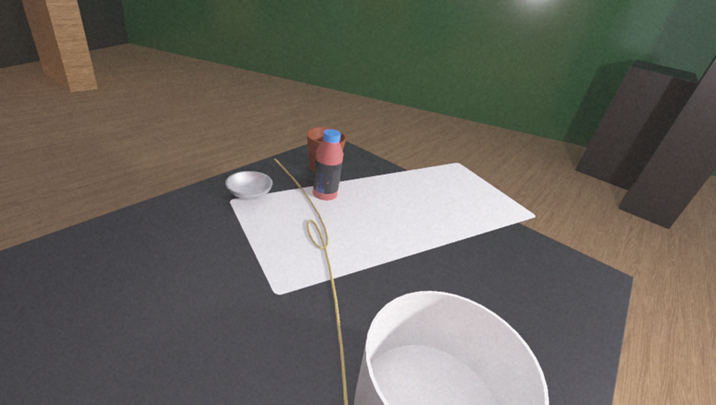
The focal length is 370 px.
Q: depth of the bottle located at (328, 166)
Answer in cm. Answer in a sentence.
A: The camera depth at the bottle located at (328, 166) is 67.1 centimetres.
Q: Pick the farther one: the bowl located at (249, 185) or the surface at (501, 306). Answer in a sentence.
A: Between the surface at (501, 306) and the bowl located at (249, 185), the one that lies farther from the camera is the bowl located at (249, 185).
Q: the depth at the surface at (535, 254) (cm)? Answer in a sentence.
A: From where the picture was taken, the surface at (535, 254) is about 66.8 centimetres away.
